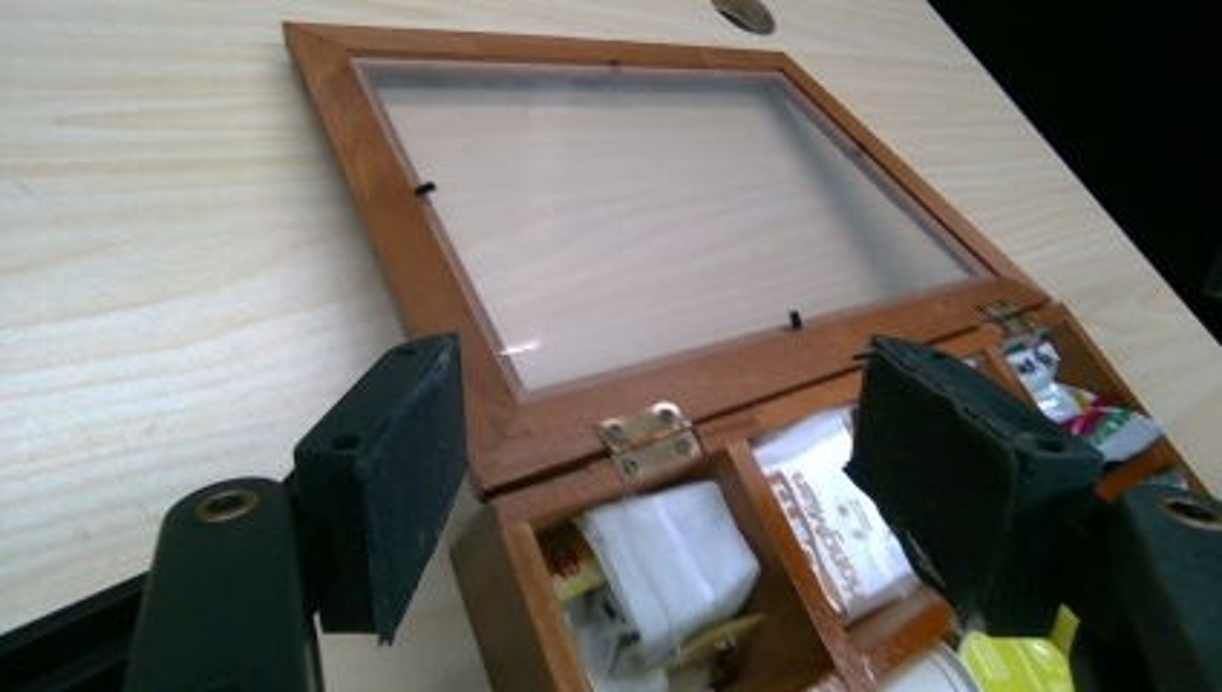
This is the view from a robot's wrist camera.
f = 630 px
**Question:** Give me the width of the hinge at 649,439, please. Answer in cm. Number only.
**Answer:** 1.4

**Question:** Which is farther away in this picture, the hinge at 649,439 or the pane?
**Answer:** pane

